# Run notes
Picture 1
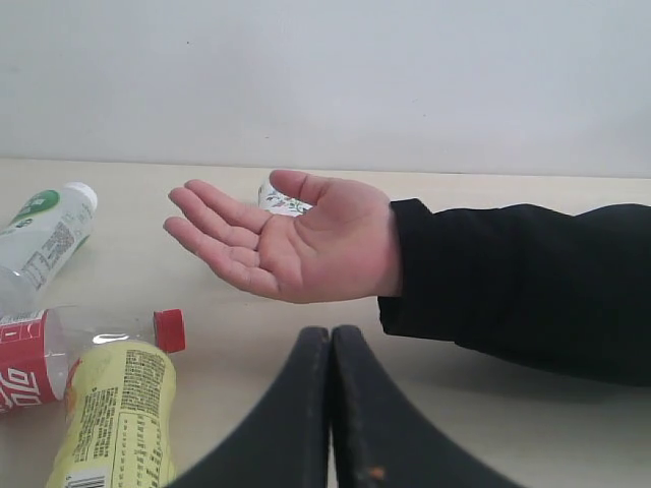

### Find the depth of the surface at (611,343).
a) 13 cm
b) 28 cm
b

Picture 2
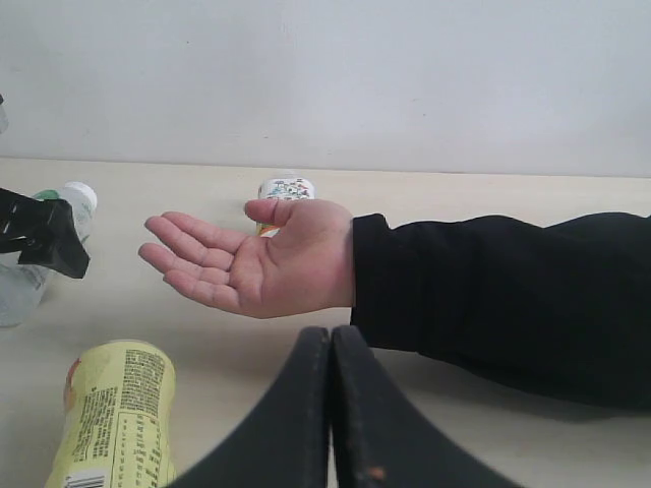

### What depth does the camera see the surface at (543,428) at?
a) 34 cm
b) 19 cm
a

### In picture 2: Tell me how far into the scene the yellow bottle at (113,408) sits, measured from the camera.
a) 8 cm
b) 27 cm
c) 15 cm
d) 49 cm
b

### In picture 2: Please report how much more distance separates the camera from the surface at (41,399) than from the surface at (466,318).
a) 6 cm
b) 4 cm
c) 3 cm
a

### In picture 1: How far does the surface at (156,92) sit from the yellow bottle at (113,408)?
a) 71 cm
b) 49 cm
b

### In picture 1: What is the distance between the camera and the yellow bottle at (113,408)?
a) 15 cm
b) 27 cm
b

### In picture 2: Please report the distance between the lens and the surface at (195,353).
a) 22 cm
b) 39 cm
b

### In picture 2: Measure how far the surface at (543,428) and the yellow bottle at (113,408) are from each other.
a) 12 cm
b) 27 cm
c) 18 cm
b

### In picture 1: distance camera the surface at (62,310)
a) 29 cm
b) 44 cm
b

